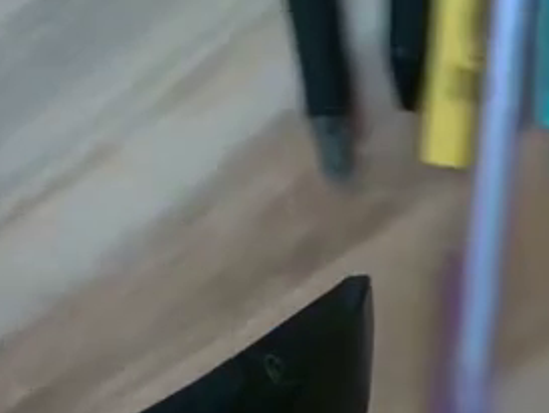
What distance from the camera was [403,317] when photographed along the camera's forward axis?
0.147 metres

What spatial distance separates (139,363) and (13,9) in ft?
0.288

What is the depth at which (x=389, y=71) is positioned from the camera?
0.446 ft

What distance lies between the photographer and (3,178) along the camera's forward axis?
6.82 inches

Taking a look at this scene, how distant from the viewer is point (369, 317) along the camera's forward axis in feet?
0.318

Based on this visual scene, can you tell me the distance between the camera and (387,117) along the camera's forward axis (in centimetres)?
14.2

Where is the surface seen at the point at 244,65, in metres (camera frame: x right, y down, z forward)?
(-0.006, -0.032, 0.150)

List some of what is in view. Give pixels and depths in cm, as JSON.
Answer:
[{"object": "lilac pen", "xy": [481, 164], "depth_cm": 13.5}, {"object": "black pen", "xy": [310, 11], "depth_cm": 13.9}]

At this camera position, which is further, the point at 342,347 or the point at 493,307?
the point at 493,307

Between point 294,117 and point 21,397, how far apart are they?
0.325 feet

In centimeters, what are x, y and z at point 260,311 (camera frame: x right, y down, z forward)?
(-0.2, 2.4, 15.7)

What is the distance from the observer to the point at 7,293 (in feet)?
0.582

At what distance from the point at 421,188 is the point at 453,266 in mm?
19

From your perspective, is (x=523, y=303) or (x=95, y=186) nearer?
(x=523, y=303)

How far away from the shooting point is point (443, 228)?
0.141 m

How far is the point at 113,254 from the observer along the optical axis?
16.7 centimetres

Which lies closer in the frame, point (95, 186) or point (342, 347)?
point (342, 347)

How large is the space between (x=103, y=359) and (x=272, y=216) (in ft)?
0.184
